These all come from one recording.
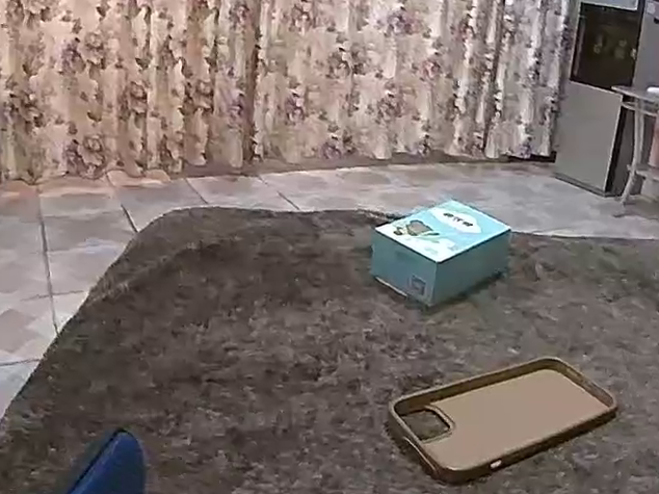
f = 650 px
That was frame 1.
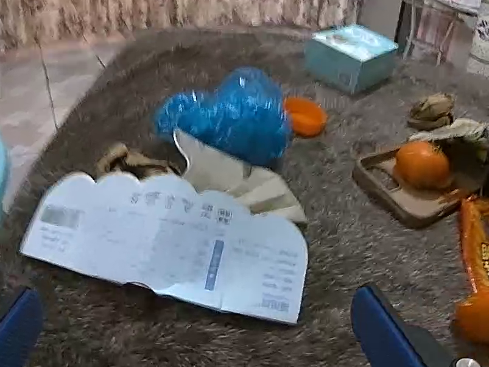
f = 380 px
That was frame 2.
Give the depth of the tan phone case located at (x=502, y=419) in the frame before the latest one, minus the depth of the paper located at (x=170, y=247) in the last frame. 226 millimetres
